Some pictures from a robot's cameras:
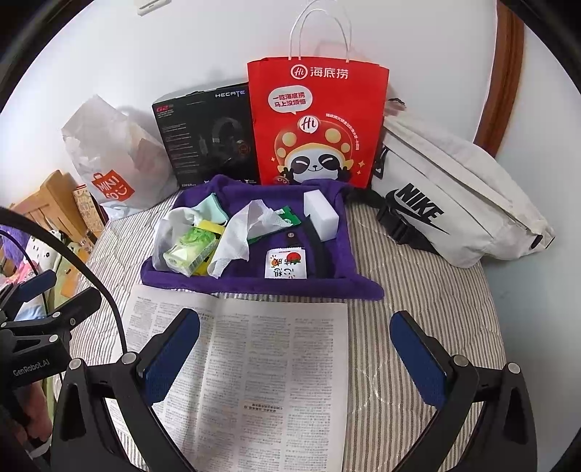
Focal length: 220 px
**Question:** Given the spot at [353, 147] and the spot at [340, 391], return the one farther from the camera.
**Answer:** spot at [353, 147]

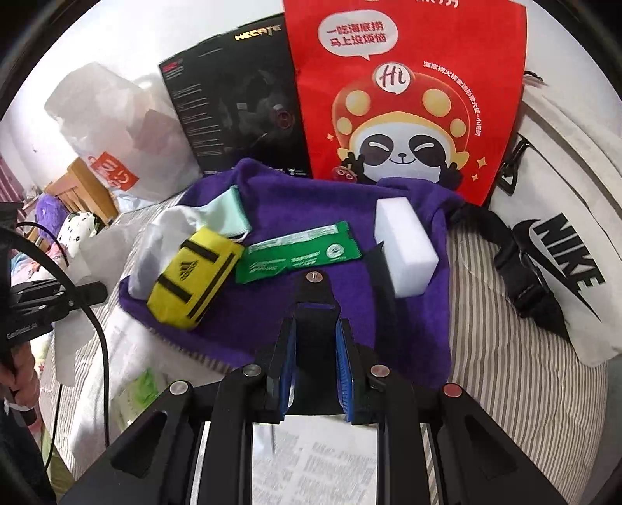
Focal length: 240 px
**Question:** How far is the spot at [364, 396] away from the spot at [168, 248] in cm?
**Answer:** 26.1

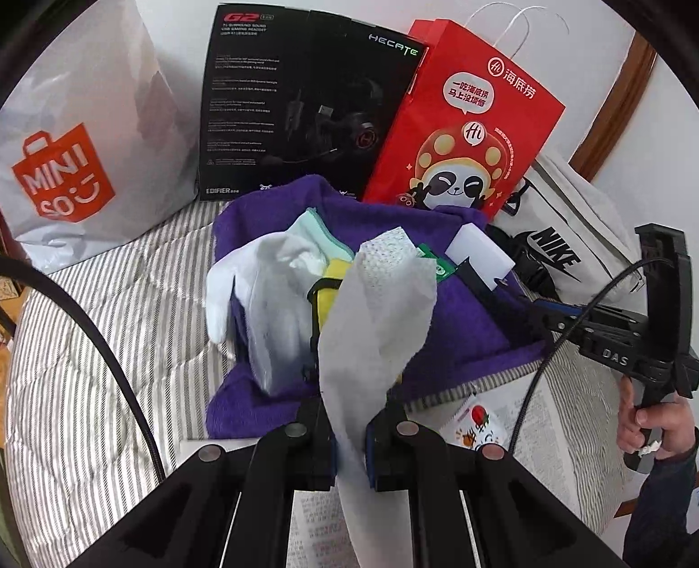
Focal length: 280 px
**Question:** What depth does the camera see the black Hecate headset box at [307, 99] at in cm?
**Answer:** 23.3

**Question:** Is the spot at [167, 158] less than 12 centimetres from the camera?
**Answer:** no

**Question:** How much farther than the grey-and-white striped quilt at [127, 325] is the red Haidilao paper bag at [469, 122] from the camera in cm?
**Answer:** 9.8

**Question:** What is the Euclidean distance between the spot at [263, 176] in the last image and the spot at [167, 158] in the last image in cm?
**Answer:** 11.5

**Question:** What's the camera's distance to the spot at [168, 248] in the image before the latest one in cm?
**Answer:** 23.9

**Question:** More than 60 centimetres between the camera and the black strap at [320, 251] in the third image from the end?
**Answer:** no

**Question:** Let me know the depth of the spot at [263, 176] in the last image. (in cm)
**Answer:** 29.3

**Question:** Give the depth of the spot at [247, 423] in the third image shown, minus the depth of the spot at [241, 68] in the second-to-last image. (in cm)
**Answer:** -5.5

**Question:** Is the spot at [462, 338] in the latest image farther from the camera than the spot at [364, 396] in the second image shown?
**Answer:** yes

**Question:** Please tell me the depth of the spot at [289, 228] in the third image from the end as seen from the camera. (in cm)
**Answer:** 40.0

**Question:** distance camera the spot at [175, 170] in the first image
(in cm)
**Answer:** 44.6

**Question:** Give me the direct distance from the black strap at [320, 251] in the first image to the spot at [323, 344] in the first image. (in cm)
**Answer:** 14.8

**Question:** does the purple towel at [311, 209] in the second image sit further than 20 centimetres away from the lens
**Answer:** yes

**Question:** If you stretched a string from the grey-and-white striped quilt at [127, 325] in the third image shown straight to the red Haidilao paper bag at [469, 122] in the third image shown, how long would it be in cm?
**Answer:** 42.4

